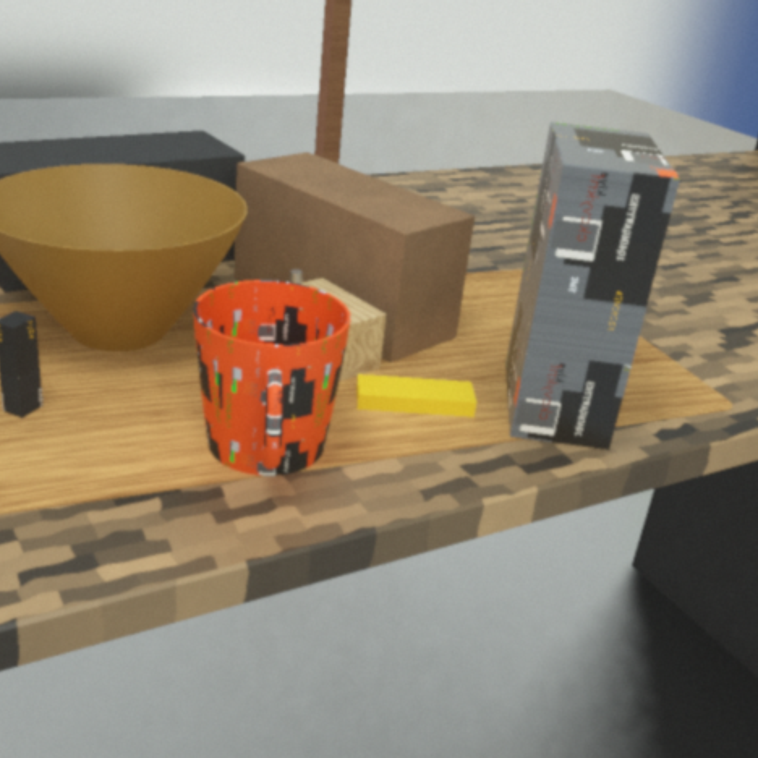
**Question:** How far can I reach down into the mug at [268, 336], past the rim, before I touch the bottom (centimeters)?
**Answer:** around 9 cm

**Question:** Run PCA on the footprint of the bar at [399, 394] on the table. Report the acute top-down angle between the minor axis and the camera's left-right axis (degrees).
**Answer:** around 85°

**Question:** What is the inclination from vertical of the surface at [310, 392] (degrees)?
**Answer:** around 6°

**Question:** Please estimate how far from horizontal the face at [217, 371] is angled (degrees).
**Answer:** around 85°

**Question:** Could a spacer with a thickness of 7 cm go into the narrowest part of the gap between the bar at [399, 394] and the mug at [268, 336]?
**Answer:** no

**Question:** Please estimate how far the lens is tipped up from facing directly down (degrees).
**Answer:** around 62°

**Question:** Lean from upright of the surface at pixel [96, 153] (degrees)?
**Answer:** around 90°

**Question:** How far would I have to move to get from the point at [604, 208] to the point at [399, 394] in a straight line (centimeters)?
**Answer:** around 19 cm

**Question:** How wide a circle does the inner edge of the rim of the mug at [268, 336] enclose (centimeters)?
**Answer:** around 9 cm

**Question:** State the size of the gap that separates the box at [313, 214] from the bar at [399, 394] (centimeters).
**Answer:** around 4 cm

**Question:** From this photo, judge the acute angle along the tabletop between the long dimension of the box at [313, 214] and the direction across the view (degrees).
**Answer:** around 45°

